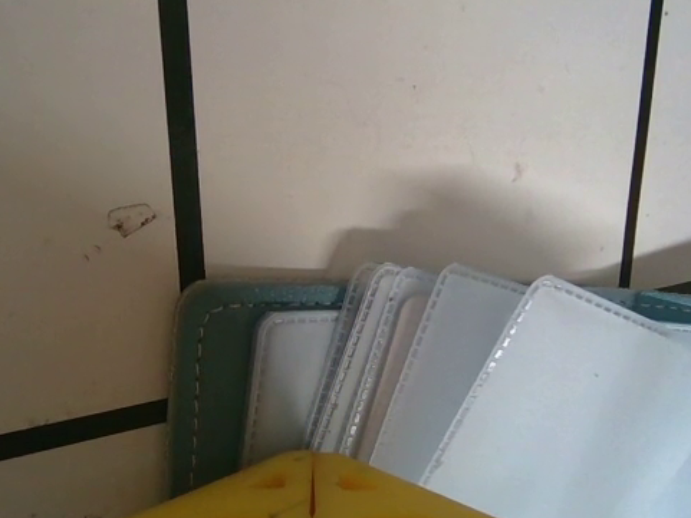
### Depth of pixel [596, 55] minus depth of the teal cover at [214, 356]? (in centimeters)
3.1 cm

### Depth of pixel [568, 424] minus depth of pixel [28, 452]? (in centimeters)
3.9 cm

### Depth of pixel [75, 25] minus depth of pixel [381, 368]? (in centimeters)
-2.7 cm

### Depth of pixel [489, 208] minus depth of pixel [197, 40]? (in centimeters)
3.2 cm

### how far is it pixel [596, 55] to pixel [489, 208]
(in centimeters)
3.8 cm

